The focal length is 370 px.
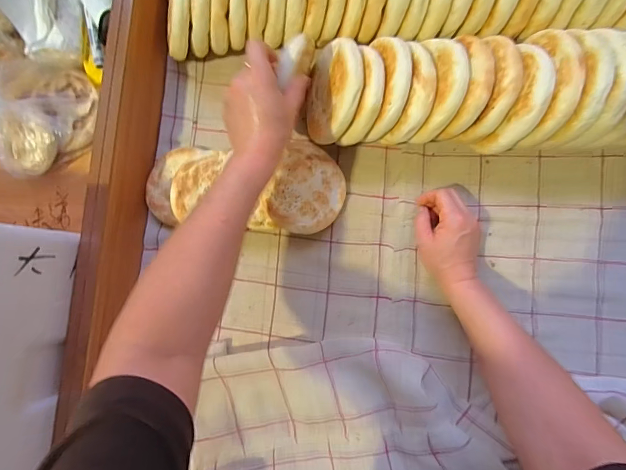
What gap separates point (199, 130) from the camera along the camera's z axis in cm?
57.0

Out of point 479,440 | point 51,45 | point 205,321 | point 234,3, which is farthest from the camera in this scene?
point 51,45

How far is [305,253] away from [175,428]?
29.6 centimetres

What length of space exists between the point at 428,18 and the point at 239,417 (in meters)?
0.559

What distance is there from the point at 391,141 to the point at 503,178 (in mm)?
160

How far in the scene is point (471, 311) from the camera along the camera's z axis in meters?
0.411

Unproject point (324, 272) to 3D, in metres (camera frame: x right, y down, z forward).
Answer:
(0.017, 0.052, 0.517)

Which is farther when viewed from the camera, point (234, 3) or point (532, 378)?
point (234, 3)

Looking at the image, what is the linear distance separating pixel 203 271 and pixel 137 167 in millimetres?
282

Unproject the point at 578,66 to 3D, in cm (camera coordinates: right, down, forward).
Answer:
(27.4, -17.3, 37.5)

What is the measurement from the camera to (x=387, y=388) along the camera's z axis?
46.2 cm

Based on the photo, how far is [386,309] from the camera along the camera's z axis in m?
0.498

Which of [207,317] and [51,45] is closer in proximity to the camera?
[207,317]

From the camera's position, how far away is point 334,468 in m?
0.476

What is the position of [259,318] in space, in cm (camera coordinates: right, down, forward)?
(-7.5, 11.8, 52.6)

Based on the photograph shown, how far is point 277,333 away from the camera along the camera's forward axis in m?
0.520

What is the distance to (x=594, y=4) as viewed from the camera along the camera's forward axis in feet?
1.302

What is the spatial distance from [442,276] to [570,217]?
0.191 m

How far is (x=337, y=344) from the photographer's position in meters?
0.504

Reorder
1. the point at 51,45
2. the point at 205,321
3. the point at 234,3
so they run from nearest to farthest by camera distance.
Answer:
the point at 205,321
the point at 234,3
the point at 51,45

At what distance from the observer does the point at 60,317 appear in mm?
456

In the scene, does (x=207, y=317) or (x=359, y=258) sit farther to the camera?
(x=359, y=258)

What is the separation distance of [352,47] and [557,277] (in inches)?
15.08
